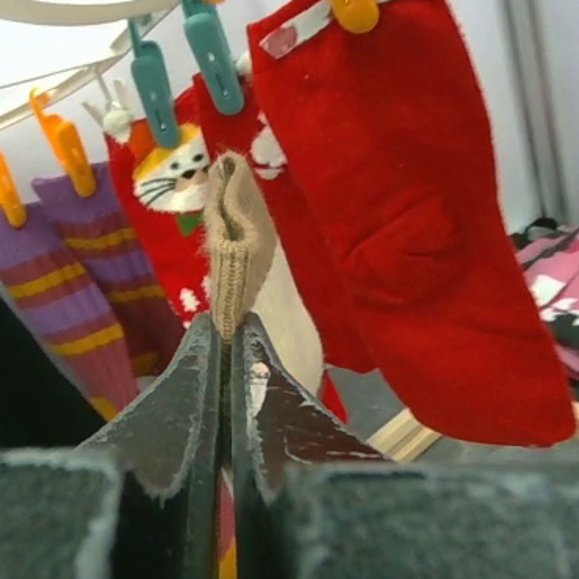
Q: Advising a photographer using on-camera flash on two matching objects: which risks being underexposed, the beige sock at <241, 235> or the red socks at <410, 212>?
A: the red socks
Q: Hit the red socks at <410, 212> from its right side, as seen in the image: would it move toward the picture's middle?
A: yes
Q: Suppose a bug flipped the camera feed horizontally. Would the red socks at <410, 212> then show up to the left or right of the beige sock at <241, 235>?
A: left
